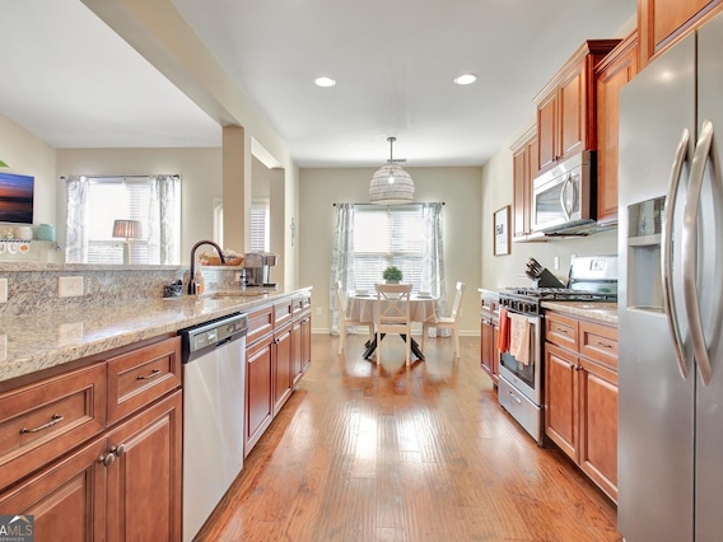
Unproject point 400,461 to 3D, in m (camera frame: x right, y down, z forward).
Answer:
(0.22, 1.07, 2.17)

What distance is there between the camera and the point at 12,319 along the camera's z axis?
1264 mm

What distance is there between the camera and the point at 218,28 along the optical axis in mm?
2598

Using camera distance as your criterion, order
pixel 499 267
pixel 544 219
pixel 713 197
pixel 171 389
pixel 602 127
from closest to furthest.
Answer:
pixel 713 197
pixel 171 389
pixel 602 127
pixel 544 219
pixel 499 267

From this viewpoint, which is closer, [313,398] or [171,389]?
[171,389]

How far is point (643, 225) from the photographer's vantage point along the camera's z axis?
1.35 m

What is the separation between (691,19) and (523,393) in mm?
2102

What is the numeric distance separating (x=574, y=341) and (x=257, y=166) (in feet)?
16.6

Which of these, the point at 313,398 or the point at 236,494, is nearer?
the point at 236,494

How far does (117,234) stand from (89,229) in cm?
88

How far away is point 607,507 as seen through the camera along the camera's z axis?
178cm

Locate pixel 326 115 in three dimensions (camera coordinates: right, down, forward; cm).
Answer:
(-37, -164, 406)

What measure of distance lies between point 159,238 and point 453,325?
4.20 m

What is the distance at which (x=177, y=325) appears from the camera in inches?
51.7

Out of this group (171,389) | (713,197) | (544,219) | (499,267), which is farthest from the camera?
(499,267)

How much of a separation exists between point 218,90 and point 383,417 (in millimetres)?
2786

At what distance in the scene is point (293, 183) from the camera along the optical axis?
5.80 meters

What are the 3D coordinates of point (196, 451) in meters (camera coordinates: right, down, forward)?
(-0.62, 0.68, 1.46)

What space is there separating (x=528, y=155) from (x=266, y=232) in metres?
3.85

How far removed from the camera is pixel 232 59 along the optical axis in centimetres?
298

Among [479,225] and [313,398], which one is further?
[479,225]

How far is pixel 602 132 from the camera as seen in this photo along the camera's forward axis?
2.26 metres

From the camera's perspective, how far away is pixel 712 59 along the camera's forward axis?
1041mm
